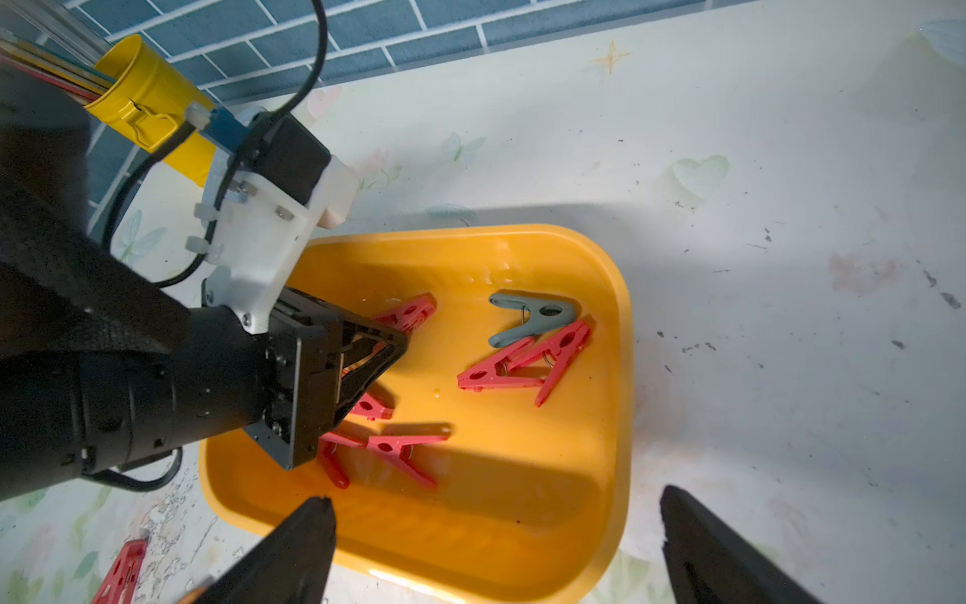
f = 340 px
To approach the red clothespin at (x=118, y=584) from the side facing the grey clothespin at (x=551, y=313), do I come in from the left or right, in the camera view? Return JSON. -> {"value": "right"}
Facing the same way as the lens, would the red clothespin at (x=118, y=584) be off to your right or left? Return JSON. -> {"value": "left"}
